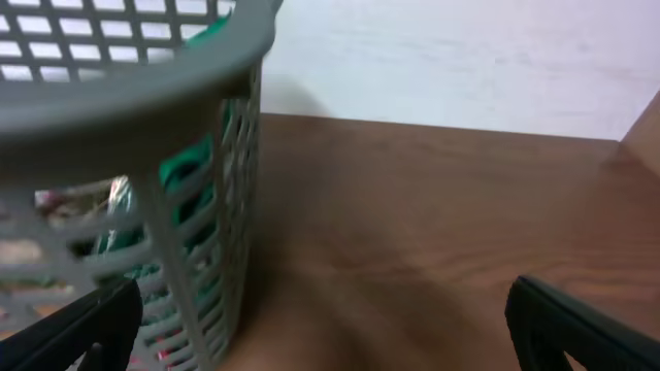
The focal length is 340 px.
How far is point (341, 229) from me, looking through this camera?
42.3 centimeters

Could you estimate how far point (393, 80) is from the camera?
58.8 centimeters

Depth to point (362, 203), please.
46.1 centimeters

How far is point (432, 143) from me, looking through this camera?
58.9 centimeters

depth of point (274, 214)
43.6 centimeters

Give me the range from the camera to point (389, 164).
53.5 centimeters

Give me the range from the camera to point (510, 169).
54.4 centimeters

